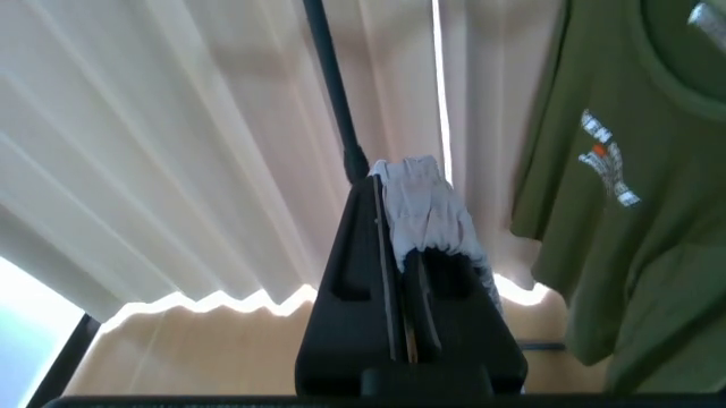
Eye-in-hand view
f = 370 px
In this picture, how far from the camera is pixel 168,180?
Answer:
Approximately 0.854 m.
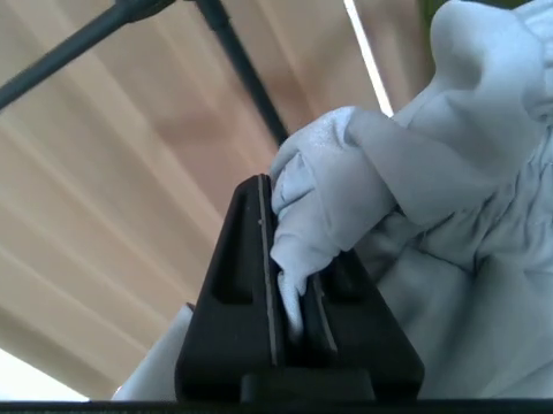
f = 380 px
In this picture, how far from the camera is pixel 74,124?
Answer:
Approximately 0.643 m.
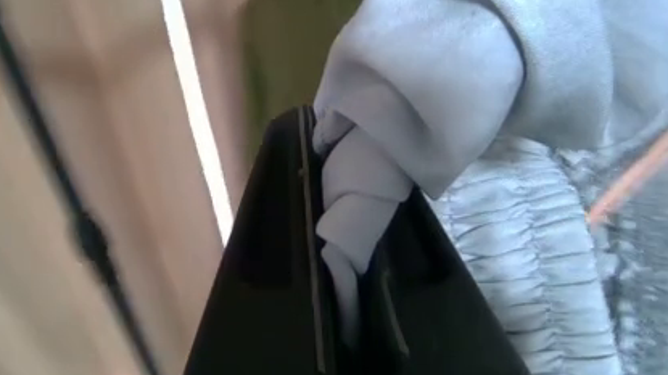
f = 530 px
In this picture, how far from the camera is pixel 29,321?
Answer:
Approximately 0.857 m.
